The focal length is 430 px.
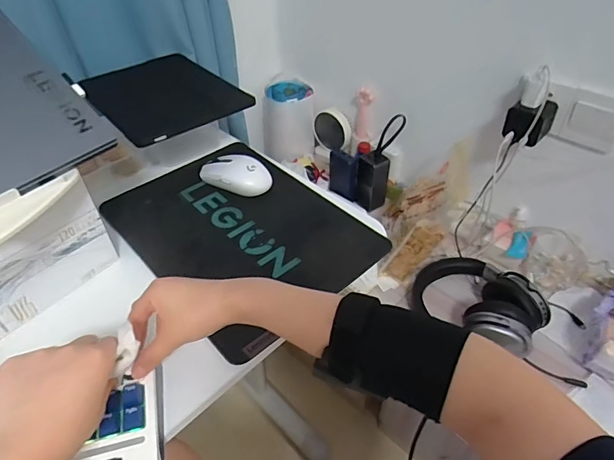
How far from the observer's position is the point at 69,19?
73.9 centimetres

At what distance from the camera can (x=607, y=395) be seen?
2.175ft

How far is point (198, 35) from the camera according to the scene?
76.9 cm

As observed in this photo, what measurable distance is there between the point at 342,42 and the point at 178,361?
879 millimetres

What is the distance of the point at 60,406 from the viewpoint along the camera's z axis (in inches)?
11.14

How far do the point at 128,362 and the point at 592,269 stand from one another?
84.2 centimetres

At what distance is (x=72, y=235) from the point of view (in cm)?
48.1

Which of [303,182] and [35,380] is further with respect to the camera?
[303,182]

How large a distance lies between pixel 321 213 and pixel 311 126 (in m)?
0.57

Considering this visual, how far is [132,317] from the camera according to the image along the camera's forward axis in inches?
15.56

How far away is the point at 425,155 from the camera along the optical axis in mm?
1049

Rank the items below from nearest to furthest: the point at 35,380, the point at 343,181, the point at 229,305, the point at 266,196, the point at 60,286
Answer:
1. the point at 35,380
2. the point at 229,305
3. the point at 60,286
4. the point at 266,196
5. the point at 343,181

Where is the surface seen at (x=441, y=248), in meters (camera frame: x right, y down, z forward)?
(0.285, 0.039, 0.908)

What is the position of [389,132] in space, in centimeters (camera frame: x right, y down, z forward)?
(17.9, -21.3, 93.3)

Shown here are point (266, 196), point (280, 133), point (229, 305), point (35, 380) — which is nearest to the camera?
point (35, 380)

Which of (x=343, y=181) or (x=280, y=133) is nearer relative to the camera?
(x=343, y=181)

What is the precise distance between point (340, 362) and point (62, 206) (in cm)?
34.1

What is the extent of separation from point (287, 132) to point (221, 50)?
301mm

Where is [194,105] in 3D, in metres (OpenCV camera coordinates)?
(-0.171, -0.190, 0.653)

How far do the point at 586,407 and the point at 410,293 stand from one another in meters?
0.32

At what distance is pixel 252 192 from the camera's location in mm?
617

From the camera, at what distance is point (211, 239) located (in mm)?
565

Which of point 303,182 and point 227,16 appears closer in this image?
point 303,182
